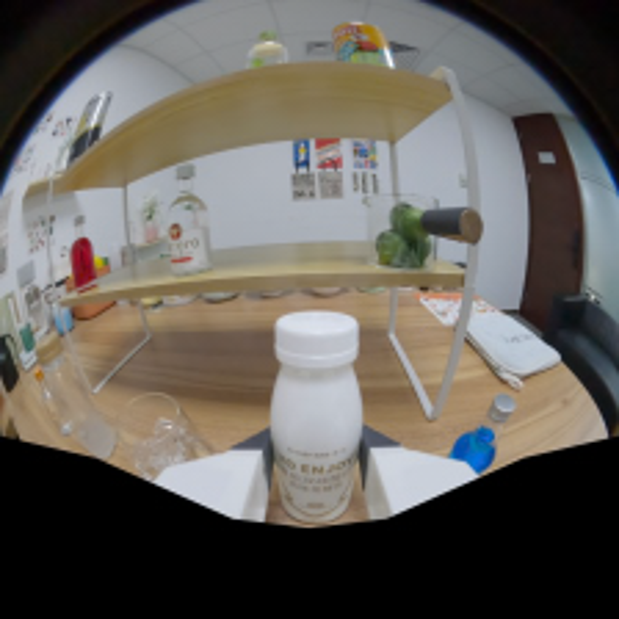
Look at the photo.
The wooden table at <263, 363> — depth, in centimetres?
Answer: About 34.3cm
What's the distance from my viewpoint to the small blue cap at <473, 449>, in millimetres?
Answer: About 117mm
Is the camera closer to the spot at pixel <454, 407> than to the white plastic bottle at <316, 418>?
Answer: No
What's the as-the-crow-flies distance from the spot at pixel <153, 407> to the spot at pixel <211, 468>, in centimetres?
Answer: About 13.6cm
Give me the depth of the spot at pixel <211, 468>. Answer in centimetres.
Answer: About 7.3cm
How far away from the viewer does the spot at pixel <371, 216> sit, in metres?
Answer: About 0.164m
